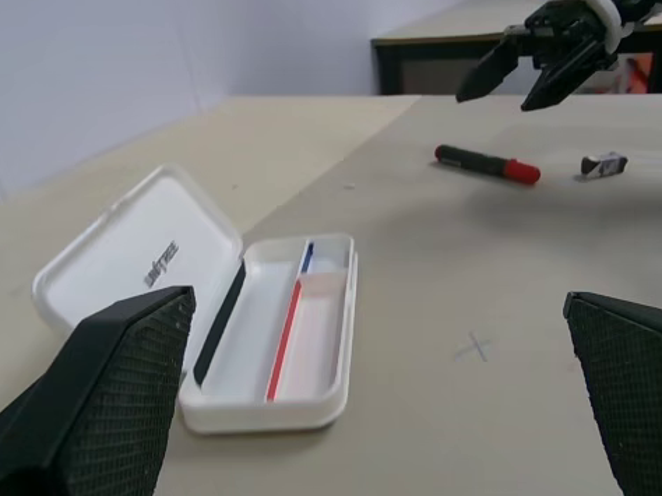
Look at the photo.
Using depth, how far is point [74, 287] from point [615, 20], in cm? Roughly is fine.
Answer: About 41 cm
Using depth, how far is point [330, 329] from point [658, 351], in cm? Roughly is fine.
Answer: About 27 cm
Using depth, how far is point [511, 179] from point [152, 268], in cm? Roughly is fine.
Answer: About 36 cm
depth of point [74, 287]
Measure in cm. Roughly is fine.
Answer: About 27 cm
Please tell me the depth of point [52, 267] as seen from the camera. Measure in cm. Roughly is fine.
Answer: About 26 cm
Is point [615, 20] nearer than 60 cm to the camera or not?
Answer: Yep
